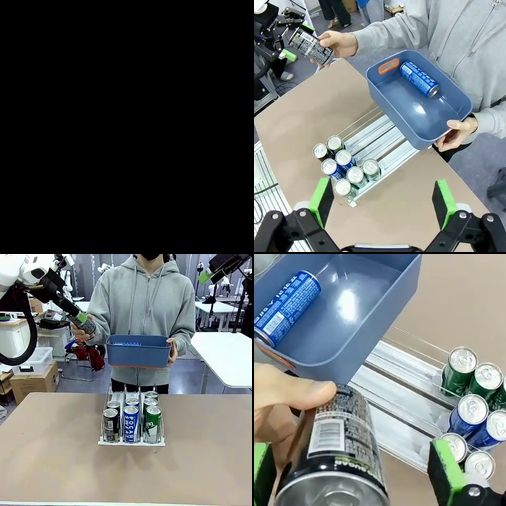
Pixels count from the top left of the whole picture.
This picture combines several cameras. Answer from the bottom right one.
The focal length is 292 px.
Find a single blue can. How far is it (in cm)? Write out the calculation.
Pixel: (285, 307)
Opposite edges: (273, 297), (298, 318)
Size in pixels = sqrt((298 - 273)^2 + (318 - 297)^2) = 33 px
Physical size ≈ 5.2 cm
Depth = focal length * physical size / size in pixels = 292 * 5.2 / 33 = 46.0 cm
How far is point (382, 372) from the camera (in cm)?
64.5
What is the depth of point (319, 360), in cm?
43.7
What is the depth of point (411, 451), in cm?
55.1
